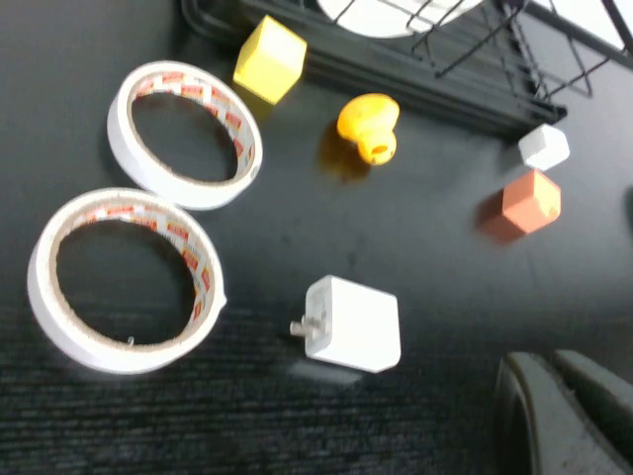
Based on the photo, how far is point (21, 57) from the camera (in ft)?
1.122

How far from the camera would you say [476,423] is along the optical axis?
0.429m

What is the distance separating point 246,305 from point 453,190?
0.263 metres

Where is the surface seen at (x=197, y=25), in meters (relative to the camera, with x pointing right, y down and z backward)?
(-0.084, -0.160, -0.437)

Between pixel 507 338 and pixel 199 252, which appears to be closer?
pixel 199 252

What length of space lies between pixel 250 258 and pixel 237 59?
0.532 ft

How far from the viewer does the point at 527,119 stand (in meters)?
0.640

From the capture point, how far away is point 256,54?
41.5 cm

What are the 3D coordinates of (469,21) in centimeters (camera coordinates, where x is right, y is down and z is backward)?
(18.1, -25.9, -69.6)

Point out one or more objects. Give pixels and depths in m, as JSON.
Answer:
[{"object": "rack", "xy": [445, 69], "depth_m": 0.560}, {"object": "white plug adapter", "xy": [352, 325], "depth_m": 0.357}]

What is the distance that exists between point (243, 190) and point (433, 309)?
17.2 cm

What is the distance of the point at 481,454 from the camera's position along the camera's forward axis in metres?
0.419

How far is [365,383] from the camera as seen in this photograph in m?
0.385

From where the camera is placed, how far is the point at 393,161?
50.7cm

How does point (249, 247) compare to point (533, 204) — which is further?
point (533, 204)

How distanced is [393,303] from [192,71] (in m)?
0.198

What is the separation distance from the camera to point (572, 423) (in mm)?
84

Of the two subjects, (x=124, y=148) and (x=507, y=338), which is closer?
(x=124, y=148)
